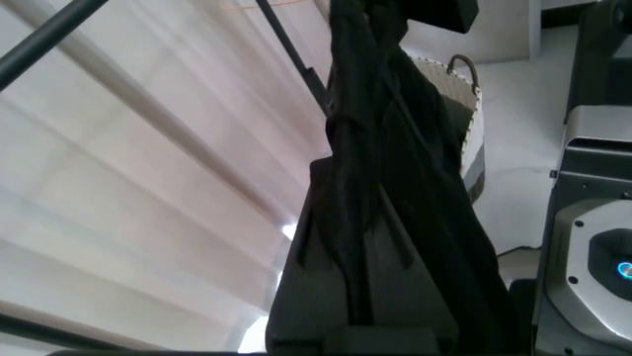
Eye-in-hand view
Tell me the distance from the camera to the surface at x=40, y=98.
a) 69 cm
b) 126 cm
a
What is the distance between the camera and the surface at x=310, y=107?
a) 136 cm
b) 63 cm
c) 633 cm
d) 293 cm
a
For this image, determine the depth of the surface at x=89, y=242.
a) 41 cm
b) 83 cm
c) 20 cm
b
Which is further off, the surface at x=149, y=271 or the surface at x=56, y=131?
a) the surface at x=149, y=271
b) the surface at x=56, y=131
a
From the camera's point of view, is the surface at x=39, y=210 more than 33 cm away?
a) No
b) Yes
b
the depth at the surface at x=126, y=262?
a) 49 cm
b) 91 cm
b
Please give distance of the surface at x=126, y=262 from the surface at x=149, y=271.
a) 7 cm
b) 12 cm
a
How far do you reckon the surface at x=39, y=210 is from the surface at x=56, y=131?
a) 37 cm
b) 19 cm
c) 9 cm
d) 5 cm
b
